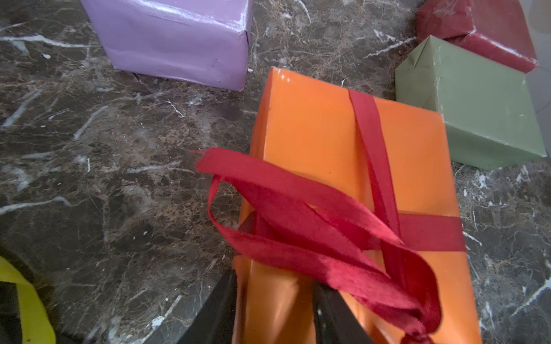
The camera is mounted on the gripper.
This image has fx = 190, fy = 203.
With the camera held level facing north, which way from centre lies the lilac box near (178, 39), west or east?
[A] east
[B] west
[B] west
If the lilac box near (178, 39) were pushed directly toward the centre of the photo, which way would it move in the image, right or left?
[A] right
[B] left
[A] right
